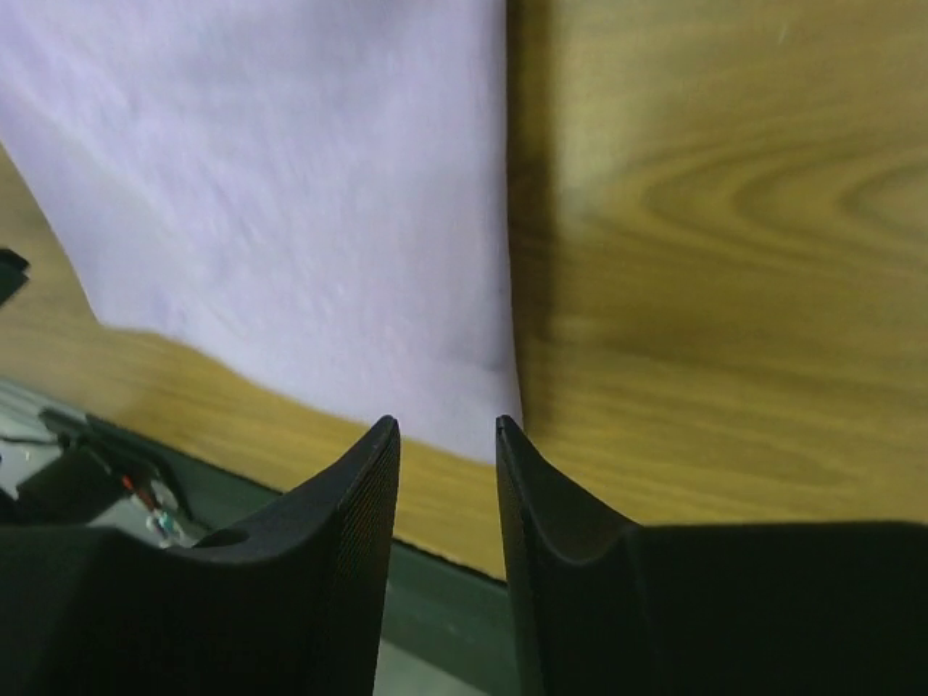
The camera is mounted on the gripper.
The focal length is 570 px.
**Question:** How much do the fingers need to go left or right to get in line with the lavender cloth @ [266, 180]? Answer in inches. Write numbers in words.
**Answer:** two inches left

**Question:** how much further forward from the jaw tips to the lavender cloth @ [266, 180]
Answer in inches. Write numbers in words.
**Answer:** three inches

